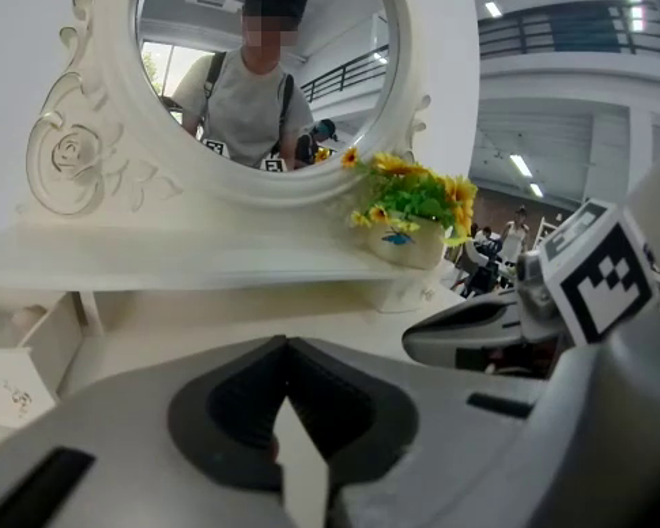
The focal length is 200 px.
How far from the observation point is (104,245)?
0.458 ft

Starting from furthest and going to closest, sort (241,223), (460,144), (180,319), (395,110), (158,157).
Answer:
(460,144)
(395,110)
(241,223)
(180,319)
(158,157)

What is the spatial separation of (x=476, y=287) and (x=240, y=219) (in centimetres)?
210.6

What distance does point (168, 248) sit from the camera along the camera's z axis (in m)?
0.18

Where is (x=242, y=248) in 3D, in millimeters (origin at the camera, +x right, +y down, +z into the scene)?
(-107, -18, 239)

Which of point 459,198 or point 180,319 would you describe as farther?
point 459,198

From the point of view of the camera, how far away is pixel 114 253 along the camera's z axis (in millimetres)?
138

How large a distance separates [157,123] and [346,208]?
1.004 ft

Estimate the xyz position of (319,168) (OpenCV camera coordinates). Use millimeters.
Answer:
(-13, -146, 293)

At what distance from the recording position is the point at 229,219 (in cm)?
25.6

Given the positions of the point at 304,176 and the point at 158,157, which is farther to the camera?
the point at 304,176

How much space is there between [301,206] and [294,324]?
171 millimetres

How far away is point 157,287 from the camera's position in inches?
5.33

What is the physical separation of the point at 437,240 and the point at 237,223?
303 millimetres

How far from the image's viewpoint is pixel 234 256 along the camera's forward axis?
0.21 metres

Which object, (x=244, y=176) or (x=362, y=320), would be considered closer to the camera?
(x=244, y=176)

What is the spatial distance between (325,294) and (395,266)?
0.13 meters

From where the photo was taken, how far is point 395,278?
29.8 centimetres

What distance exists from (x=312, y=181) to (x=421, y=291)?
27.0 cm

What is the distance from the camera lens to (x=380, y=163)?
0.30 m

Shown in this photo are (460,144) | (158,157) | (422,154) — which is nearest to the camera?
(158,157)

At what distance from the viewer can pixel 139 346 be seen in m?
0.15

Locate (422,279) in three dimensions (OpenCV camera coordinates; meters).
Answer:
(0.162, 0.029, 0.358)
